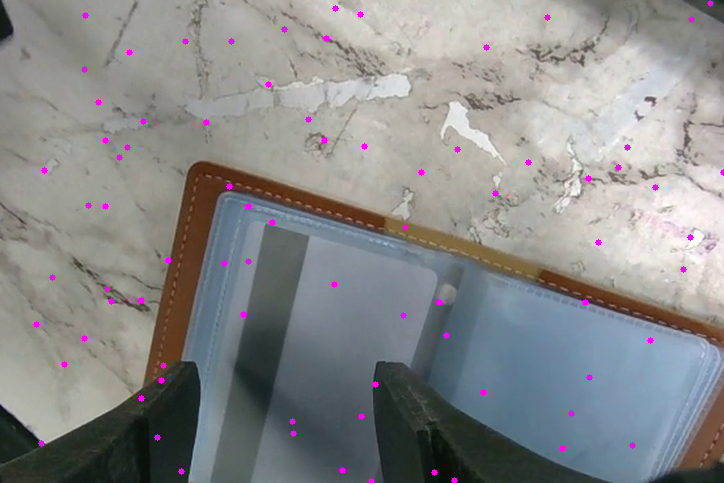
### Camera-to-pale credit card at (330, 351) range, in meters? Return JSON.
{"answer_m": 0.169}

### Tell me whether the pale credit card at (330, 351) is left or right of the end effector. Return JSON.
{"answer": "right"}

